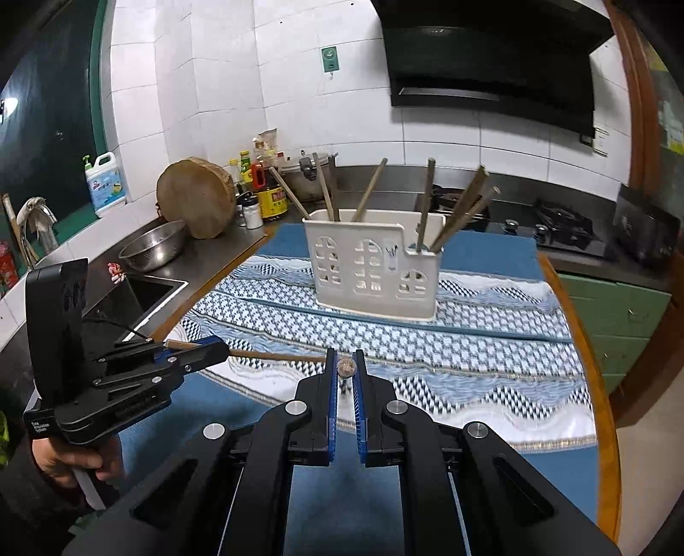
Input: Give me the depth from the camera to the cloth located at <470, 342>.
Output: 32.6 cm
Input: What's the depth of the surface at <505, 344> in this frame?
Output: 31.0 cm
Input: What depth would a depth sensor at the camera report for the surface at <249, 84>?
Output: 88.7 cm
